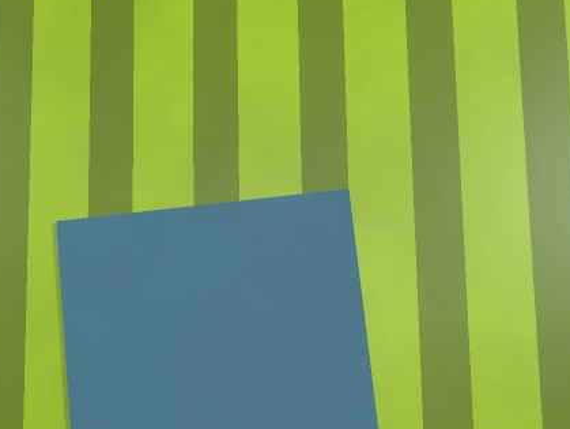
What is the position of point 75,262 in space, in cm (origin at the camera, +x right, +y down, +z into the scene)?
(-6.0, 1.4, 15.5)

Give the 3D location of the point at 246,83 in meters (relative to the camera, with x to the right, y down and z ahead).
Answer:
(-0.011, -0.039, 0.164)

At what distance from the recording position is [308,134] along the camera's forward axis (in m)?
0.16

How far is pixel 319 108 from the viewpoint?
0.536ft

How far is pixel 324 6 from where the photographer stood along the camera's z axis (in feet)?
0.55

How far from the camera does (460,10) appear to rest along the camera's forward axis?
167 mm

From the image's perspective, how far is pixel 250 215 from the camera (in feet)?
0.51

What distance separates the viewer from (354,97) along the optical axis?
0.537ft

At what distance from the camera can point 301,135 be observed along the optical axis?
16.2cm

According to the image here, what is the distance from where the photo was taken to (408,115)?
0.16 meters
